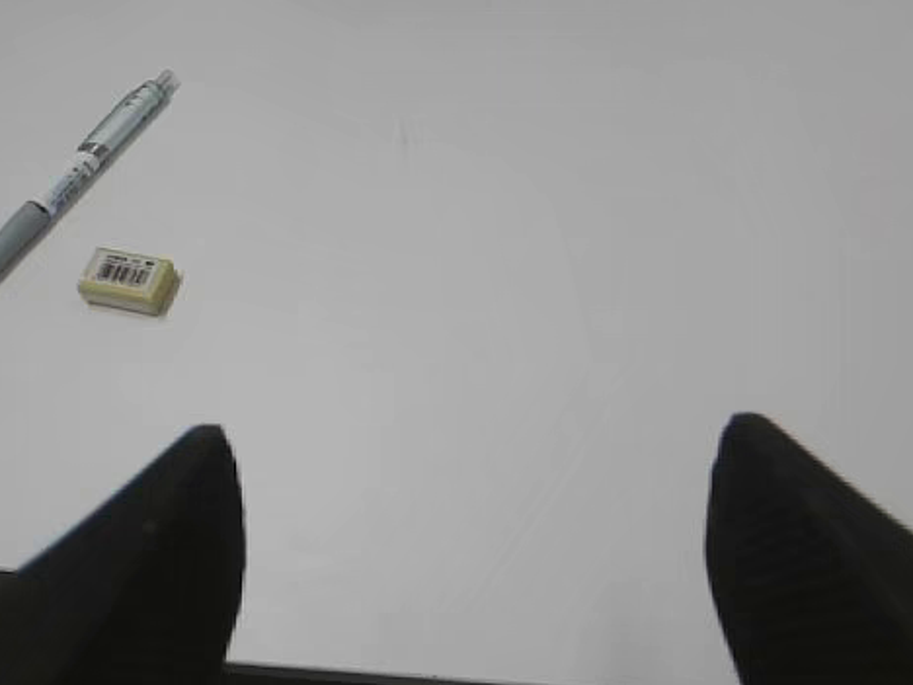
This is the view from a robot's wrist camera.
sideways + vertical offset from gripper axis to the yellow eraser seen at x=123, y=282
Left 13.8 cm, down 8.1 cm.
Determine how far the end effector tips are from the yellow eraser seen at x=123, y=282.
30.3 cm.
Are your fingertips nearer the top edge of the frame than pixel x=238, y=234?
No.
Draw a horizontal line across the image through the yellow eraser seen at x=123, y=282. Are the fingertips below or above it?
Below.
